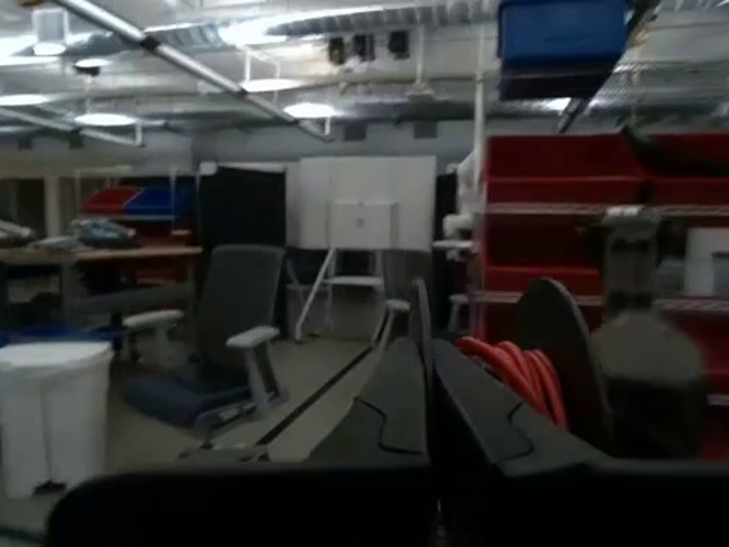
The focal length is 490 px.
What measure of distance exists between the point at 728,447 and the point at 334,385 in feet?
8.059

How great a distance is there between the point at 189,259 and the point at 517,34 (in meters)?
2.907

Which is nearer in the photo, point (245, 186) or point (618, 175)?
point (618, 175)

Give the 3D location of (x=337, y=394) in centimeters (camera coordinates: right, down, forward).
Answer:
(-18.0, 83.1, 338.3)

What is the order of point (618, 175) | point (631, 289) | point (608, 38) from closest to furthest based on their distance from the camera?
point (631, 289), point (608, 38), point (618, 175)

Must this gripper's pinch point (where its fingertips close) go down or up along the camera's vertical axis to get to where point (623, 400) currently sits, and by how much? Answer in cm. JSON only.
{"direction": "down", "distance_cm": 4.6}

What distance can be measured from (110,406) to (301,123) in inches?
141.19

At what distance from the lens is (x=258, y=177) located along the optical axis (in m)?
4.804

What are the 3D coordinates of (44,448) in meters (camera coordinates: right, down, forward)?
(-1.377, 0.757, 2.150)

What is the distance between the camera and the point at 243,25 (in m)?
3.643

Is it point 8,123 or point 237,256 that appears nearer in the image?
point 237,256

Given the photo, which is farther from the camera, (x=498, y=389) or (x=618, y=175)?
(x=618, y=175)

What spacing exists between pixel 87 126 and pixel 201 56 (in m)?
2.447

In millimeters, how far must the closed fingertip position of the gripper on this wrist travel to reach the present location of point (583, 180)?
1746

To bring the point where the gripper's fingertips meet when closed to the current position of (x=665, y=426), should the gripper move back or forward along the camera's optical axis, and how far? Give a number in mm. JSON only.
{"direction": "forward", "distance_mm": 138}

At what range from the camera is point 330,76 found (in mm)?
4482

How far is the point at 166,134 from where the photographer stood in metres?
5.796

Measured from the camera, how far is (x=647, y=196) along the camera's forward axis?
166.3cm

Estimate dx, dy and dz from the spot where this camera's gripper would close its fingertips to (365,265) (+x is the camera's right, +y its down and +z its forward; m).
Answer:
(-0.003, -0.105, 4.971)

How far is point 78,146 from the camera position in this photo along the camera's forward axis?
18.957 feet

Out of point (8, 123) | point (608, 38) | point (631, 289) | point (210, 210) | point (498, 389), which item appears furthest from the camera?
point (8, 123)

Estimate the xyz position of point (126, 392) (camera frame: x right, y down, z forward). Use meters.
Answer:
(-0.964, 0.485, 2.021)

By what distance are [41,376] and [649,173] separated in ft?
8.242

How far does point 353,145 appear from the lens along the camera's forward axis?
539.0 cm

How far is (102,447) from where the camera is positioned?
7.458ft

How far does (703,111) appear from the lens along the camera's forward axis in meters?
3.803

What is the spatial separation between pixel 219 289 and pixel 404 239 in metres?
2.811
